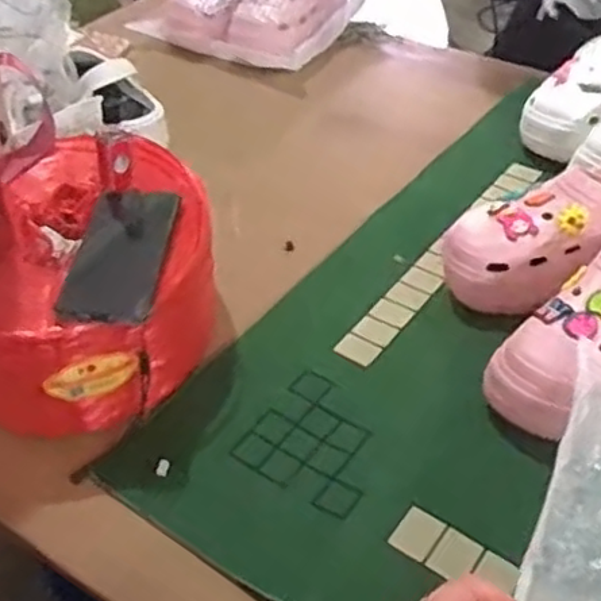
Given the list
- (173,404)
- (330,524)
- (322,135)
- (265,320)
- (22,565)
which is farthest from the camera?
(22,565)

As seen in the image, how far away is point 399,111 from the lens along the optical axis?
1.120 meters

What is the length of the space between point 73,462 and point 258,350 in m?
0.203

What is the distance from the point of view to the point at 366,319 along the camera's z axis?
80.0cm

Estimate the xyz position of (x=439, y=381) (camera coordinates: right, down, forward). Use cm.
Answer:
(12.5, 7.3, 72.5)

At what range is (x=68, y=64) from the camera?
950mm

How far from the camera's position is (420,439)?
67.3 centimetres

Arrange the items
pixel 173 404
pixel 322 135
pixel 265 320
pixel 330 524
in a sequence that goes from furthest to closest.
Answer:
pixel 322 135 → pixel 265 320 → pixel 173 404 → pixel 330 524

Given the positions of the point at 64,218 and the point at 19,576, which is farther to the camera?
the point at 19,576

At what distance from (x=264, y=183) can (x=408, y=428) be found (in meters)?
0.387

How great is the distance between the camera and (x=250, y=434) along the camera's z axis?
26.89 inches

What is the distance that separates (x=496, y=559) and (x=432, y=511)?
0.188ft

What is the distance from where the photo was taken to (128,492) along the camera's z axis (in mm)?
638

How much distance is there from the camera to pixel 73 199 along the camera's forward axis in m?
0.757

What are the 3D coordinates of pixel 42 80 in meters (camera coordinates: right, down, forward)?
(-0.289, -0.246, 0.885)

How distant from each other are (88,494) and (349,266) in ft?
1.237

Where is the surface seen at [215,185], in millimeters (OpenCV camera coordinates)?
(-97, -131, 910)

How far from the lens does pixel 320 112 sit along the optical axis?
108.1cm

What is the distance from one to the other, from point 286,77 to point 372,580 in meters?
0.771

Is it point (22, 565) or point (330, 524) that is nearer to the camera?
point (330, 524)

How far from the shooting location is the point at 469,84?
3.926ft

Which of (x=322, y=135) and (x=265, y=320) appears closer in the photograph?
(x=265, y=320)

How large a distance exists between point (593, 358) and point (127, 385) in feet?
1.236
